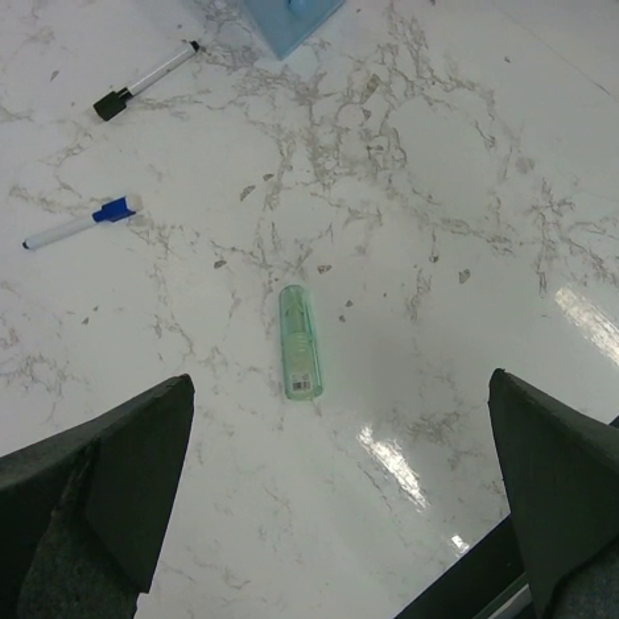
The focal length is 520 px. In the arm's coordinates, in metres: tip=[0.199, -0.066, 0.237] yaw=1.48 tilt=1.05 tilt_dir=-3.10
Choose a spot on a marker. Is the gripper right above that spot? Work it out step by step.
Marker: at (108, 106)
Spot straight below the gripper: (411, 392)
Error right in the picture ≈ -0.249 m
Error up in the picture ≈ 0.242 m
Picture right, in the arm's axes = (cos(yaw), sin(yaw)) = (cos(1.48), sin(1.48)) = (0.091, 0.996)
Picture up, in the arm's axes = (-sin(yaw), cos(yaw)) = (-0.996, 0.091)
Move = error right · picture right + error up · picture up = -0.249 · (0.091, 0.996) + 0.242 · (-0.996, 0.091) = (-0.264, -0.226) m
New position = tip + move = (0.199, -0.066) + (-0.264, -0.226) = (-0.065, -0.292) m
Distance to move = √((-0.264)² + (-0.226)²) = 0.348 m
Lined up (within 0.02 m)? 0.348 ≥ 0.02, so no
